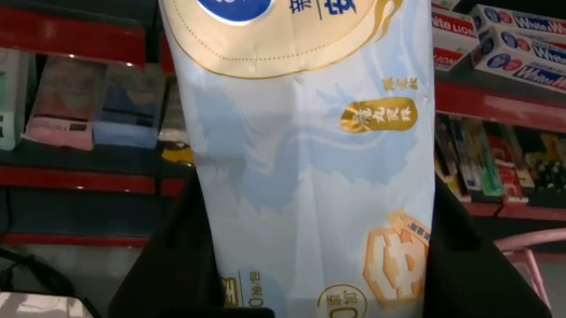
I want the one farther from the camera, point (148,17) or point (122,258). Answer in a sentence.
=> Point (122,258) is farther.
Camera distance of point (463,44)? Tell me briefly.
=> Around 396 mm.
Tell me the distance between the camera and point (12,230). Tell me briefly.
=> Somewhere near 929 mm.
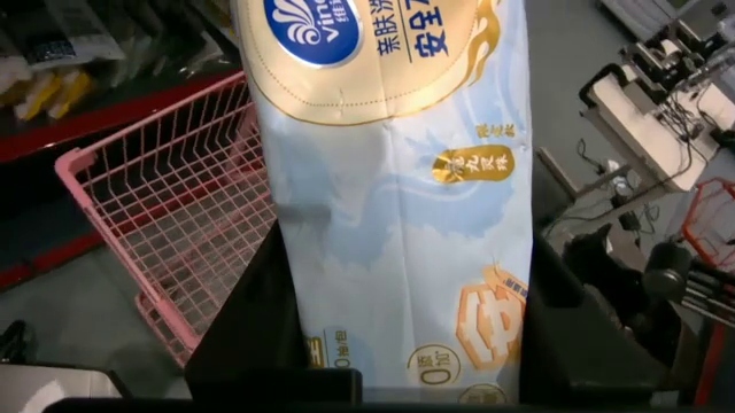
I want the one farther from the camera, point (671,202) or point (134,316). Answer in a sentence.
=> Point (671,202) is farther.
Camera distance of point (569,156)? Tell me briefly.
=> Around 2176 mm.
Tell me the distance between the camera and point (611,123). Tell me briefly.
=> Somewhere near 1084 mm.
